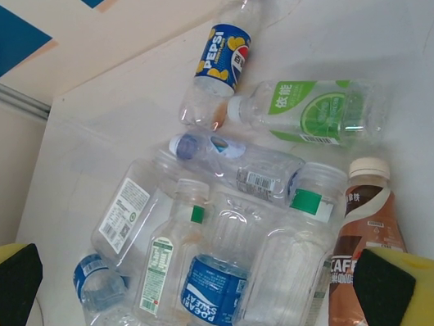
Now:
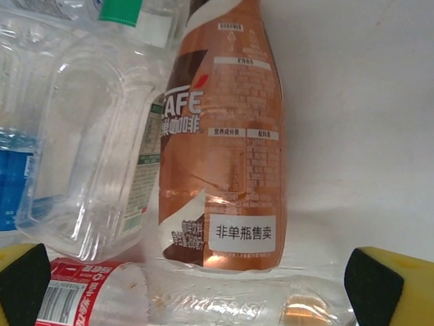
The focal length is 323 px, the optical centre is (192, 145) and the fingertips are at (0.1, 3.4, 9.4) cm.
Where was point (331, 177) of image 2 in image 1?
out of view
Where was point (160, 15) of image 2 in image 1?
[326, 205]
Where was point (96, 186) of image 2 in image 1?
[287, 307]
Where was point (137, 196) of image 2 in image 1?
[309, 319]
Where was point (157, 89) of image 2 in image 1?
[327, 252]
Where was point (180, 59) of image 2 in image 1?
[342, 238]
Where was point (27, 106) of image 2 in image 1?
[245, 250]
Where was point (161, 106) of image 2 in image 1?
[329, 263]
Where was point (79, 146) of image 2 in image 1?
[278, 280]
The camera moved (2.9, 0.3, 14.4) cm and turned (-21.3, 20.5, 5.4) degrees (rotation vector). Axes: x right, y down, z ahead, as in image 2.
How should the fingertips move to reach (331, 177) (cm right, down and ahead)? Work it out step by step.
Same point in image 1: out of view, so can't triangulate
Depth ≈ 16.6 cm
Right of the camera = (x − centre x) × depth / focal length = (331 − 192) × 16.6 / 323 = 7.1 cm
Down from the camera = (y − centre y) × depth / focal length = (177 − 145) × 16.6 / 323 = 1.6 cm
Offset = (right, down, depth) − fingertips = (7.1, 1.6, 16.6) − (0.1, 3.4, 9.4) = (7.0, -1.8, 7.2) cm
Between the fingers? no
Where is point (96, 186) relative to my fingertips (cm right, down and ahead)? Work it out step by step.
Same point in image 1: (287, 307)
Lens distortion: small
With the camera's turn undone = (287, 307) rotated by (21.3, -20.5, -5.4) degrees = (172, 168)
Disparity in x = 172 − 96 = 76 px
Pixels from centre = 172 − 192 = -20 px
Depth = (focal length × move right − pixels from centre × move ahead) / disparity = (323 × 2.9 − (-20) × 14.4) / 76 = (936.7 − (-288)) / 76 = 1224.7 / 76 = 16.1 cm
Right of the camera = (x − centre x) × depth / focal length = (96 − 192) × 16.1 / 323 = -4.8 cm
Down from the camera = (y − centre y) × depth / focal length = (186 − 145) × 16.1 / 323 = 2.0 cm
Offset = (right, down, depth) − fingertips = (-4.8, 2.0, 16.1) − (0.1, 3.4, 9.4) = (-4.9, -1.4, 6.7) cm
Between the fingers? no
